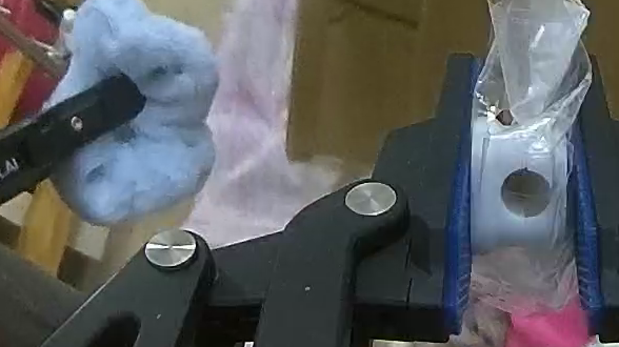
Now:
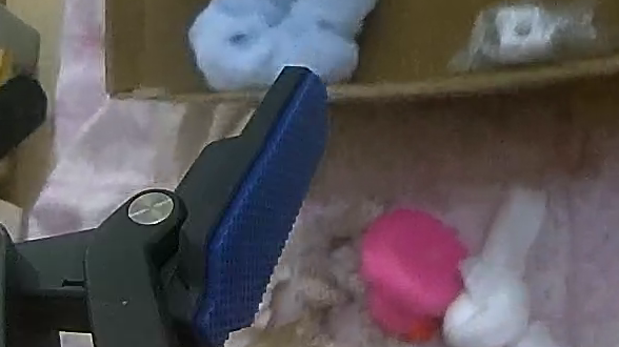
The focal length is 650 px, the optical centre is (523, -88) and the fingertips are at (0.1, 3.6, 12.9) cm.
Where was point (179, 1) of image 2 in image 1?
[350, 81]
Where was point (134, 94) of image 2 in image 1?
[311, 159]
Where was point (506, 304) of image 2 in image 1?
out of view
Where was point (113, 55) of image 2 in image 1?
[295, 125]
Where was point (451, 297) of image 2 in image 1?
[583, 344]
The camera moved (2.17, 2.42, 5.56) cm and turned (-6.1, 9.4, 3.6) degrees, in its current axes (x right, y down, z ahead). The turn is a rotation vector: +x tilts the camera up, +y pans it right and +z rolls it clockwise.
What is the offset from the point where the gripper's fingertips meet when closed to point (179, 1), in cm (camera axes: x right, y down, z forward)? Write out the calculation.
Same point in image 1: (350, 81)
Lens distortion: too large to triangulate
Estimated depth ≈ 29.5 cm
Right of the camera ≈ -17.5 cm
Down from the camera ≈ 4.5 cm
From the fingertips = (right, down, depth) - fingertips = (-17.5, 4.5, 29.5) - (0.1, 3.6, 12.9) = (-17.6, 0.9, 16.6) cm
Would the fingertips close on that exact spot? no
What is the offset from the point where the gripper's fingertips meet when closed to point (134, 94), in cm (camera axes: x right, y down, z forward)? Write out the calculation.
Same point in image 1: (311, 159)
Lens distortion: too large to triangulate
Estimated depth ≈ 23.9 cm
Right of the camera ≈ -17.0 cm
Down from the camera ≈ 7.9 cm
From the fingertips = (right, down, depth) - fingertips = (-17.0, 7.9, 23.9) - (0.1, 3.6, 12.9) = (-17.1, 4.3, 11.0) cm
Would the fingertips close on that exact spot? no
